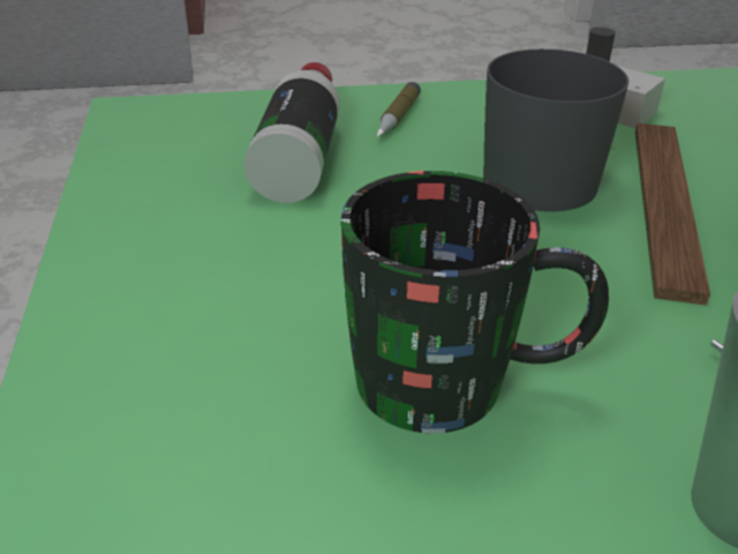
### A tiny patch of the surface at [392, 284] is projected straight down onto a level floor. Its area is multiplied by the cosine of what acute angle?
89 deg

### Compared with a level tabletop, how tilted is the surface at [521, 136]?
86 deg

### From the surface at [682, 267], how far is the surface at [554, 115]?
128 mm

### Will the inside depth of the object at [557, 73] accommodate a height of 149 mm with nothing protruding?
no

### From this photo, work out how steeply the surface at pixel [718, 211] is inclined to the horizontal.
0 deg

